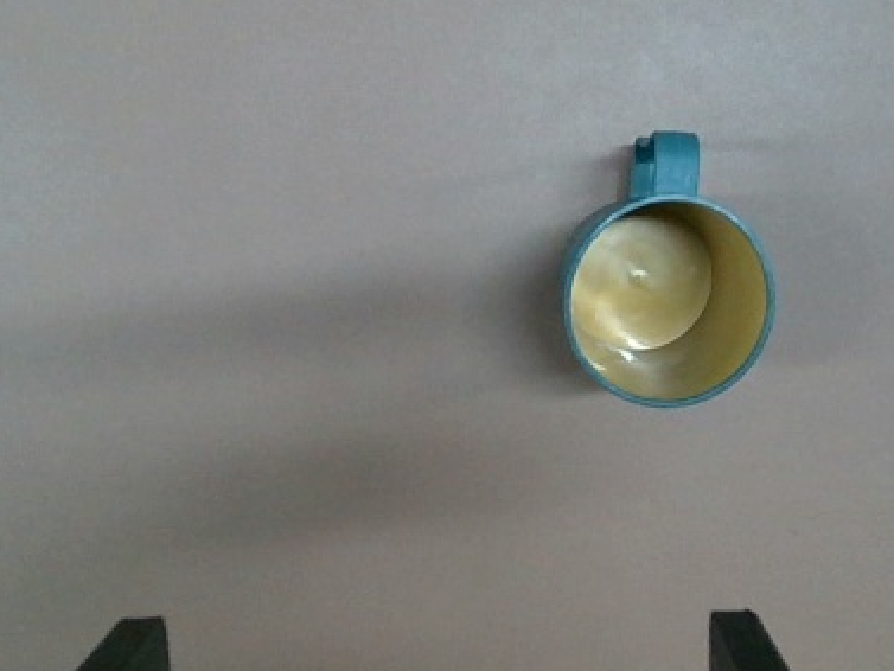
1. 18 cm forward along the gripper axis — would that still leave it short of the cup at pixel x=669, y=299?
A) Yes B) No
A
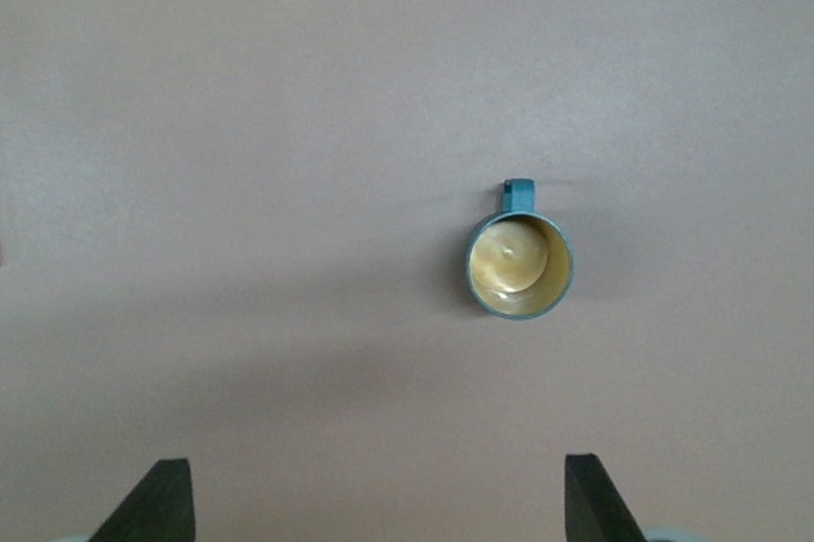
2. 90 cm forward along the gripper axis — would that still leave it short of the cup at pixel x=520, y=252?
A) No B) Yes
A
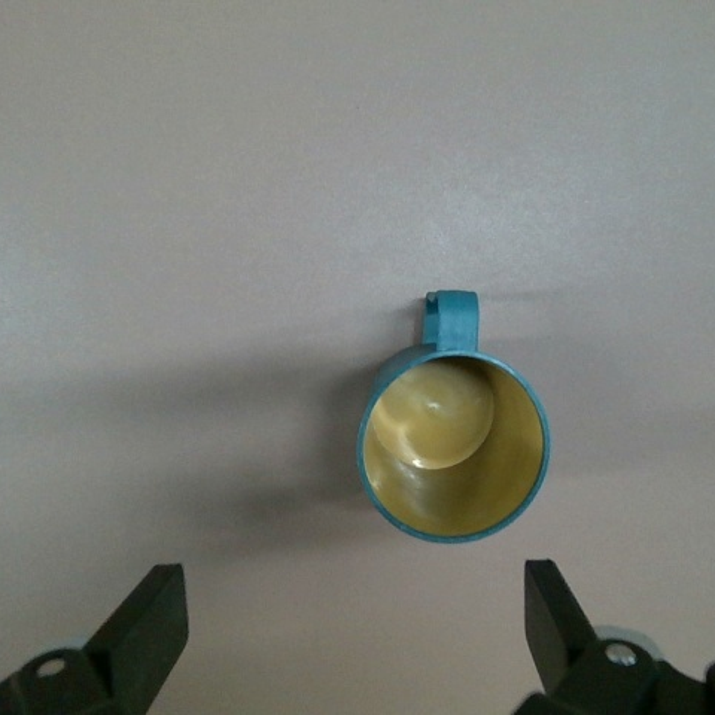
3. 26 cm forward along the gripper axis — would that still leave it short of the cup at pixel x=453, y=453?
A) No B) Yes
A
